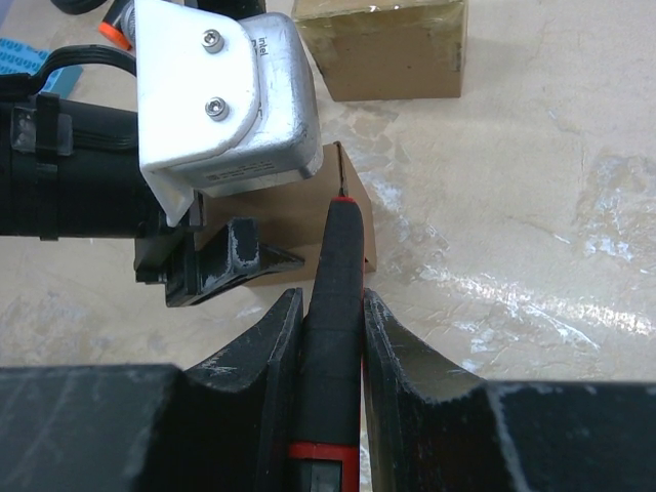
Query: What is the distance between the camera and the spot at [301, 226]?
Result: 231 mm.
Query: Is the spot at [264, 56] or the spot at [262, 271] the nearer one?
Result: The spot at [264, 56].
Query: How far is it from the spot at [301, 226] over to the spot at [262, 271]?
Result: 39 mm.
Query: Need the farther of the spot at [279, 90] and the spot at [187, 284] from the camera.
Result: The spot at [187, 284].
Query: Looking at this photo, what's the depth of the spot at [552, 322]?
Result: 274 mm.
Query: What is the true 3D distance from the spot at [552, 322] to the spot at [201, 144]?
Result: 262 mm.
